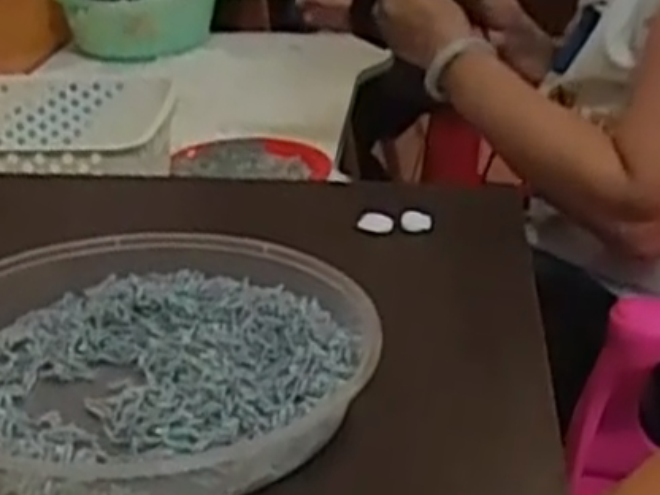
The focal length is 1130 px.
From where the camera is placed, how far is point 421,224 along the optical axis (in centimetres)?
75.6

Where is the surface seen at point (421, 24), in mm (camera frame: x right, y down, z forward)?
(85, -208, 1057)

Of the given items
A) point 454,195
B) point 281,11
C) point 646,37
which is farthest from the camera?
point 281,11

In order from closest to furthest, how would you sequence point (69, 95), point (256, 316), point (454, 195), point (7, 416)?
point (7, 416), point (256, 316), point (454, 195), point (69, 95)

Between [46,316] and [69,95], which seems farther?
[69,95]

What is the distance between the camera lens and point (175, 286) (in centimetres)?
63.2

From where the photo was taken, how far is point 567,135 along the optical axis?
3.333 feet

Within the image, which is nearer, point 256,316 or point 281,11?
point 256,316

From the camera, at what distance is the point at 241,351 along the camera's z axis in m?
0.57

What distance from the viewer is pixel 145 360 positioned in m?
0.59

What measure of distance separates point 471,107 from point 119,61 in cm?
74.6

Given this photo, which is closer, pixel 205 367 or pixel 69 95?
pixel 205 367

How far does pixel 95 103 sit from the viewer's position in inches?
42.40

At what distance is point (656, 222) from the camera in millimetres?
957

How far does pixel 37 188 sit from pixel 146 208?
3.33 inches

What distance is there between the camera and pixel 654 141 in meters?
0.95

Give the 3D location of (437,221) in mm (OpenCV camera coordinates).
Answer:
(71, -17, 757)

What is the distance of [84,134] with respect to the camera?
3.602ft

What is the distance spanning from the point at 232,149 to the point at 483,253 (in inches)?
20.42

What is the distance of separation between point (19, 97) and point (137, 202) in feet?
1.06

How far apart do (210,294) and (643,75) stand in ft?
1.65

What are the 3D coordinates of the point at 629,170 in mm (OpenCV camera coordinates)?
(255, -66, 976)

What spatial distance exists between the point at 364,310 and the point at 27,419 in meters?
0.17
